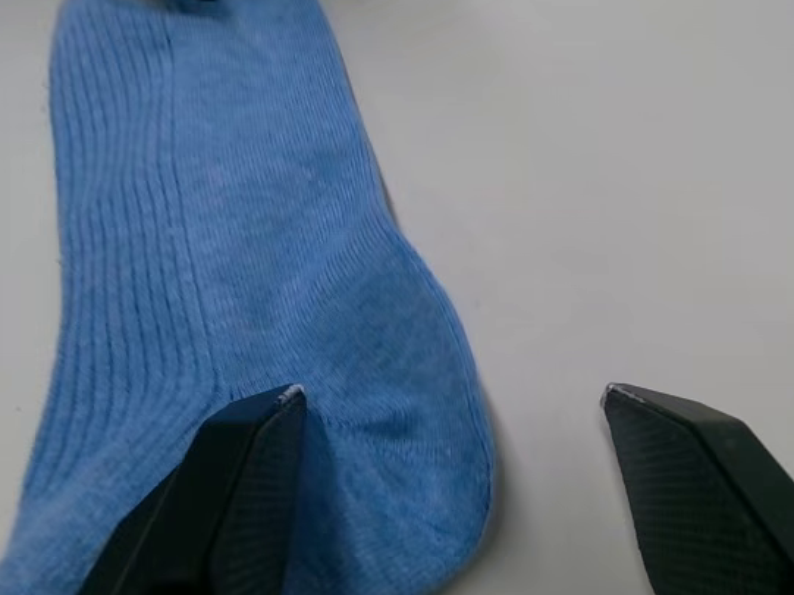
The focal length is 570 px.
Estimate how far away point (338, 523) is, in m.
0.09
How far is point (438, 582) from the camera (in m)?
0.09
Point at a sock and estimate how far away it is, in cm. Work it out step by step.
Location: (239, 263)
Endpoints: (63, 310), (474, 370)
Apparent size = √((474 − 63)² + (370 − 310)²) = 415 px
Actual size ≈ 8.1 cm
Distance = focal length × actual size / apparent size = 570 × 8.1 / 415 = 11.1 cm
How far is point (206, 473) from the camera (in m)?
0.07
